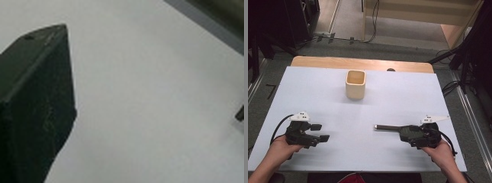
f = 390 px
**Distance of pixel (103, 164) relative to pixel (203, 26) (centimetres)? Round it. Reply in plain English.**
Pixel (203, 26) and pixel (103, 164) are 7 centimetres apart.

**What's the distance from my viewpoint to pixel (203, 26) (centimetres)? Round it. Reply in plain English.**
From the lens, pixel (203, 26) is about 17 centimetres away.

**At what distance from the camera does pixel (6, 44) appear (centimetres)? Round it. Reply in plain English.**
The distance between the lens and pixel (6, 44) is 21 centimetres.

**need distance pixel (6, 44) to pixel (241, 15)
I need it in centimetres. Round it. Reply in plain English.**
Taking depth into account, pixel (6, 44) and pixel (241, 15) are 13 centimetres apart.

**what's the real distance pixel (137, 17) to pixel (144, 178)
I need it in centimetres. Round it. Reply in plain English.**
A straight line from pixel (137, 17) to pixel (144, 178) would be 8 centimetres long.

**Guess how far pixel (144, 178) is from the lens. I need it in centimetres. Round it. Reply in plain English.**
From where the picture was taken, pixel (144, 178) is about 15 centimetres away.

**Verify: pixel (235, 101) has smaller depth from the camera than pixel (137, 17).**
Yep.

